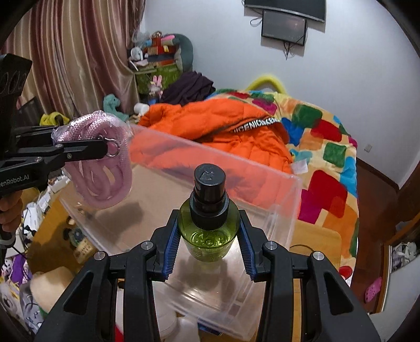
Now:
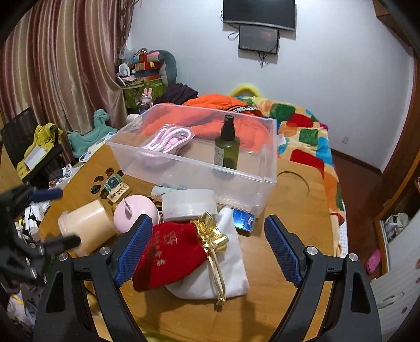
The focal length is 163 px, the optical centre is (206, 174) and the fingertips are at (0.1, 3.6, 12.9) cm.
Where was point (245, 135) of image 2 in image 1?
[252, 177]
